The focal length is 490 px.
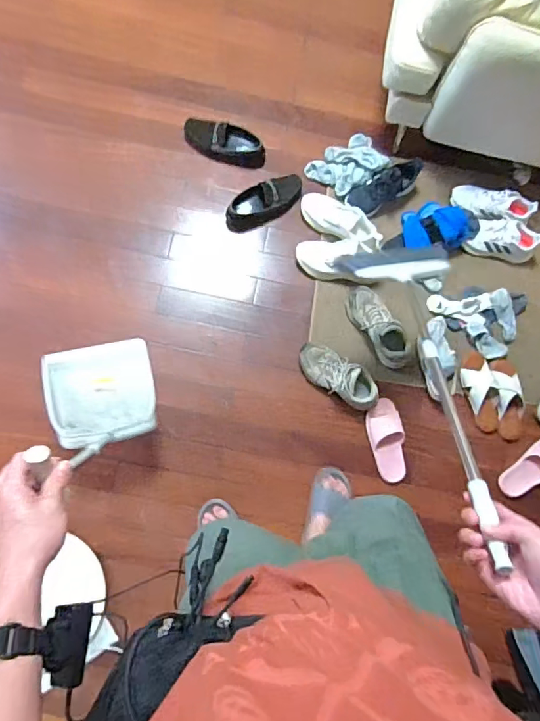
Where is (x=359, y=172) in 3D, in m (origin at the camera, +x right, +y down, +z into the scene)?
(0.319, -0.670, 1.728)

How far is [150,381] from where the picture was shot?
1.331m

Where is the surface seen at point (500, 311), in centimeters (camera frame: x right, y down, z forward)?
(80.9, -17.2, 170.7)

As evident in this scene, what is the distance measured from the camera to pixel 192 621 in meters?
0.483

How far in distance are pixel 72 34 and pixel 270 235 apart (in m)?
1.065

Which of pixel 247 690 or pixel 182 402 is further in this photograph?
pixel 182 402

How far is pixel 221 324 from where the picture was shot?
162.8 cm

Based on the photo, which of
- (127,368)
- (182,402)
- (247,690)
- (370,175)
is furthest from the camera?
(370,175)

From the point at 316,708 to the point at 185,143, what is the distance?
1745 millimetres

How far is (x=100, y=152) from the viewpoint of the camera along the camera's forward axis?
5.470ft

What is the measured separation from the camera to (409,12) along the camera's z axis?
4.924ft

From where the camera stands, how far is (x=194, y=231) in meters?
1.737

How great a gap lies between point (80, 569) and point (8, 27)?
1943 millimetres

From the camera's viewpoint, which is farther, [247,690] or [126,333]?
[126,333]

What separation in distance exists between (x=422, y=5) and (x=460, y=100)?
296 mm

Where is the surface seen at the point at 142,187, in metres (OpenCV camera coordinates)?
(-0.448, -0.605, 1.703)

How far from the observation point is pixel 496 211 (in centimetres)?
171.9

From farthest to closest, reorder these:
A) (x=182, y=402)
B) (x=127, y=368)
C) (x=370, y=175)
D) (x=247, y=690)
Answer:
(x=370, y=175) > (x=182, y=402) > (x=127, y=368) > (x=247, y=690)

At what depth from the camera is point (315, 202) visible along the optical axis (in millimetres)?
1686

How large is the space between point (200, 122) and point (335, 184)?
1.710 feet

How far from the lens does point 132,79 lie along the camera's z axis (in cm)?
174.3

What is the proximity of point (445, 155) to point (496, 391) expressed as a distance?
853 millimetres
